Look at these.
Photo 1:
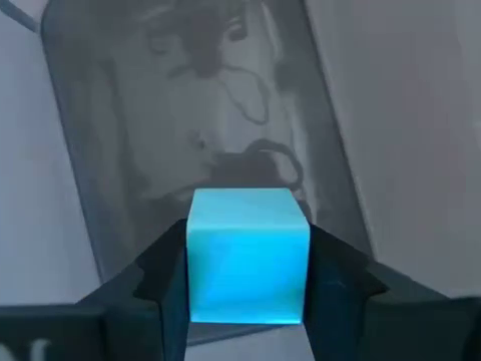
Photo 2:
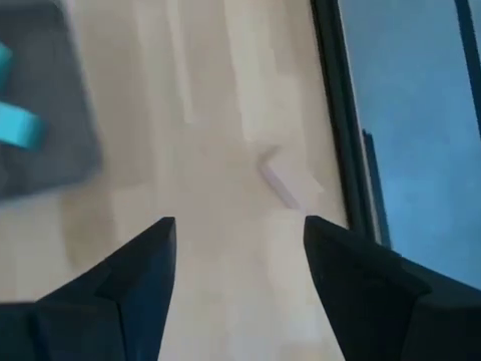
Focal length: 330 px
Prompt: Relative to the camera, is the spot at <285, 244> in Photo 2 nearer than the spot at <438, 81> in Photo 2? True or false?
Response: True.

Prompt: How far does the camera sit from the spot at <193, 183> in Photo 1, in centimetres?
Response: 14.6 cm.

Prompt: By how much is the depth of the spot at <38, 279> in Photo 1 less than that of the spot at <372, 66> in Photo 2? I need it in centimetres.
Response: 126.8 cm.

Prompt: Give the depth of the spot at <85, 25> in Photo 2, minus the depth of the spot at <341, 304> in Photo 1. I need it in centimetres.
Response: 23.0 cm.

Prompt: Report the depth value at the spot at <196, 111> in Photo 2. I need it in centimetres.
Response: 32.6 cm.

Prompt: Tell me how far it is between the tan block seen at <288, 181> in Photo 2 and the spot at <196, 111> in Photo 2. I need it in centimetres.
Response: 11.6 cm.

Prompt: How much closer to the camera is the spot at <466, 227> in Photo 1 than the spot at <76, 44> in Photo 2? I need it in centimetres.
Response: 15.2 cm.

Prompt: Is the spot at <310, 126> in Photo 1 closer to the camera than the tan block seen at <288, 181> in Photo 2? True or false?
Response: True.

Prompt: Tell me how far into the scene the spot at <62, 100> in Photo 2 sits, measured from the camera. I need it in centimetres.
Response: 29.1 cm.

